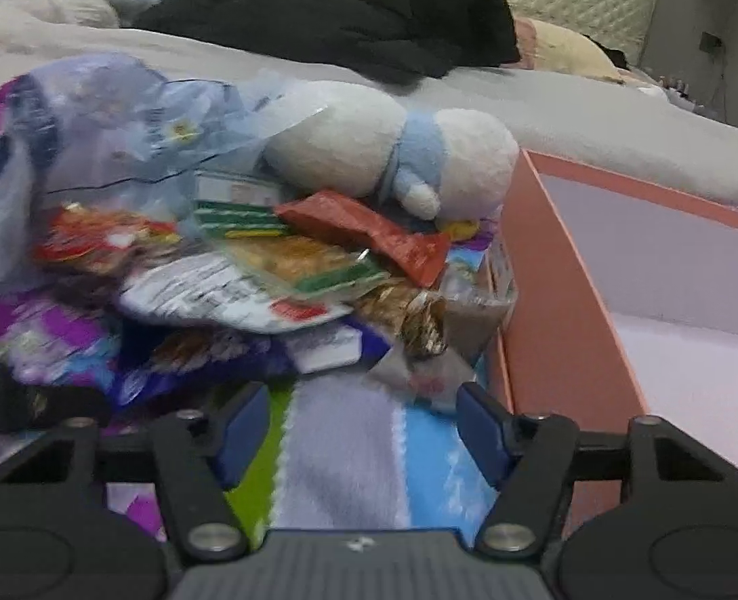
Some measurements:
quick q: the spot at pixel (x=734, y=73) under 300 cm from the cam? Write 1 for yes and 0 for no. 1
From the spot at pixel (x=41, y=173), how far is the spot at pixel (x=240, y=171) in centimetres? That's roughly 16.1 cm.
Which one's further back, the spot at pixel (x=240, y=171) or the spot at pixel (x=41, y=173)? I think the spot at pixel (x=240, y=171).
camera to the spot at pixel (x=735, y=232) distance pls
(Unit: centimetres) Roughly 33.7 cm.
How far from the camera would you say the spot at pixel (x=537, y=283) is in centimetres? Somewhere near 25.4 cm.
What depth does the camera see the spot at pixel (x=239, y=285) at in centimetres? I'd estimate 28.7 cm.
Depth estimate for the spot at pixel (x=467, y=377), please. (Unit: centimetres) Maybe 27.3 cm.
